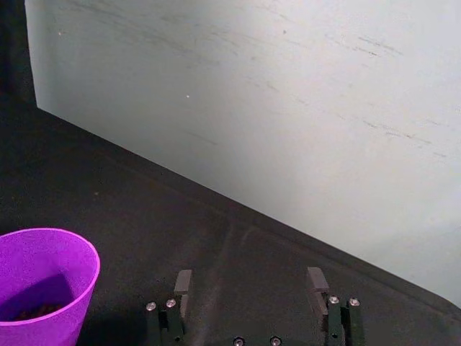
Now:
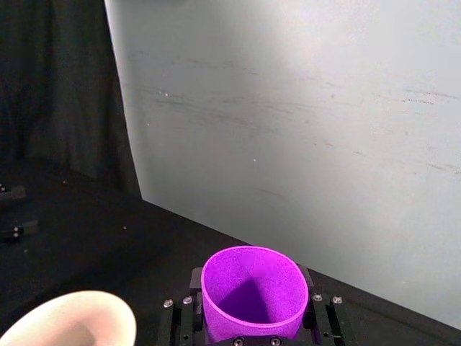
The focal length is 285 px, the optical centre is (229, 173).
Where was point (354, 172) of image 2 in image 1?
[292, 122]
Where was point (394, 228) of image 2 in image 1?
[320, 187]
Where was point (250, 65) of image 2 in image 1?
out of view
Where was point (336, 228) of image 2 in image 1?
[264, 183]
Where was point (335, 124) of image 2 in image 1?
[282, 65]
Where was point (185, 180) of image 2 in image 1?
[100, 113]
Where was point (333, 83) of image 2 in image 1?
[288, 17]
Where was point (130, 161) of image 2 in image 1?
[28, 74]
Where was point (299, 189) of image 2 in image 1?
[232, 135]
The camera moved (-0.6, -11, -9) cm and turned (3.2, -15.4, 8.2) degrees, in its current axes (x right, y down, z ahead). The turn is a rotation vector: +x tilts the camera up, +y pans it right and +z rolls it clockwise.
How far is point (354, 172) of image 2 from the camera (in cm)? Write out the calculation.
Match in image 1: (292, 122)
Lens distortion: small
Without the rotation = (292, 122) rotated by (-3.2, 15.4, -8.2) degrees = (370, 119)
Disparity in y = 119 - 172 = -53 px
Pixels from centre = 119 - 173 = -54 px
Depth = (focal length * move down - pixels from centre * move ahead) / disparity = (285 * (-11) - (-54) * (-9)) / (-53) = (-3135 - 486) / (-53) = -3621 / (-53) = 68.3 cm
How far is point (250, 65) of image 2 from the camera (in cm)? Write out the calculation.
Match in image 1: out of view, so can't triangulate
Estimated depth: about 71.9 cm
